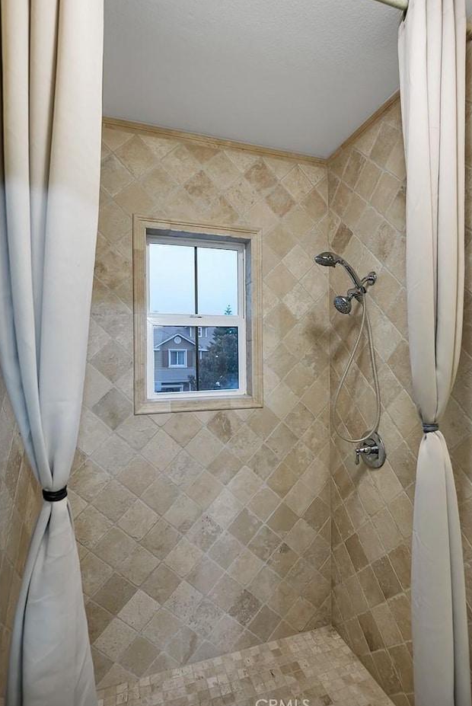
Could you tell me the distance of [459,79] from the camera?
1085mm

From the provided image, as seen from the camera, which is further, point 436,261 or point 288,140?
point 288,140

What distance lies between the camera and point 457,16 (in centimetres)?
108

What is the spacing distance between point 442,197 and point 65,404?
115 cm

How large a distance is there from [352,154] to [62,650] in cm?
207

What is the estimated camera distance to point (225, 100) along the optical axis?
4.99 feet

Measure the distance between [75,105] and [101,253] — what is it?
85 cm

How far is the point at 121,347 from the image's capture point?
1.63 m

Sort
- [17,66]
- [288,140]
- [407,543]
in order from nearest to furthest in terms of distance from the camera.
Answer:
[17,66] < [407,543] < [288,140]

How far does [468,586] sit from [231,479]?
38.3 inches

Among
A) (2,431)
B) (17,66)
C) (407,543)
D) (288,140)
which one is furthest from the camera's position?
(288,140)

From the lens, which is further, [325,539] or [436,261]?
[325,539]

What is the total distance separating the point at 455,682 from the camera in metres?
1.07

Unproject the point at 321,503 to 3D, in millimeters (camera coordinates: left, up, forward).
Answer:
(-440, -774, 1915)

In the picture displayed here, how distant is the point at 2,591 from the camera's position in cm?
94

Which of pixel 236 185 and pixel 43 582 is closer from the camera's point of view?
pixel 43 582

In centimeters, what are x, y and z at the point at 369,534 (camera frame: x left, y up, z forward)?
(-59, -80, 165)

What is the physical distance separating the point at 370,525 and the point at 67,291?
1553 mm

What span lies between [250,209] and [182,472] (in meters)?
1.29

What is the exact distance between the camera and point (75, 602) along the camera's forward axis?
0.87 meters

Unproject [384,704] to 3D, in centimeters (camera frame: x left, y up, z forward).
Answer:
(-59, -140, 149)

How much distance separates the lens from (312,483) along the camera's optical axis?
6.23 feet

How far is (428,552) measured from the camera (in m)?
1.07
